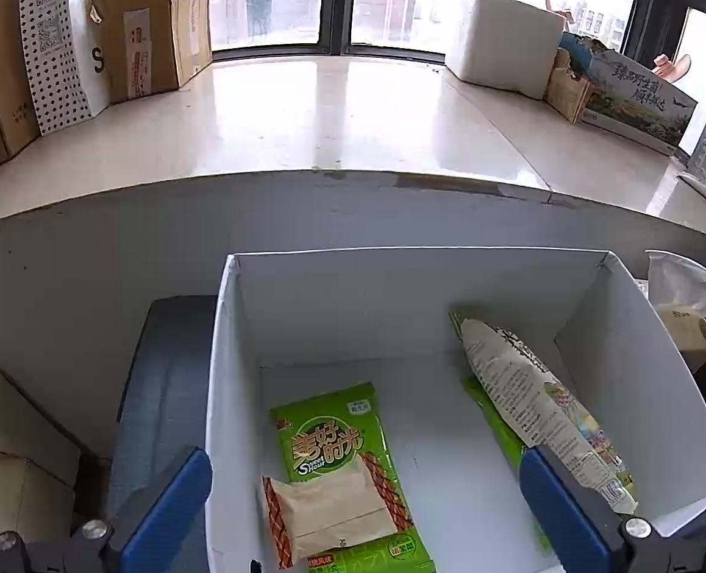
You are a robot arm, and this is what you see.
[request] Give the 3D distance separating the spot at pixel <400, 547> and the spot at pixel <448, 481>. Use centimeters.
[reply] 6.3 cm
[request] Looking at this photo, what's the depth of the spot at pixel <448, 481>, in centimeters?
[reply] 23.0 cm
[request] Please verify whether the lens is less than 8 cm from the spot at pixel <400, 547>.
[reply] No
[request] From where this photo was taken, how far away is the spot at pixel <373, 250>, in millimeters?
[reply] 224 mm
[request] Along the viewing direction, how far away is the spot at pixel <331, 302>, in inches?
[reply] 9.7 in
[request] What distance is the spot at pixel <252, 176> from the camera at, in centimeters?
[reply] 27.1 cm
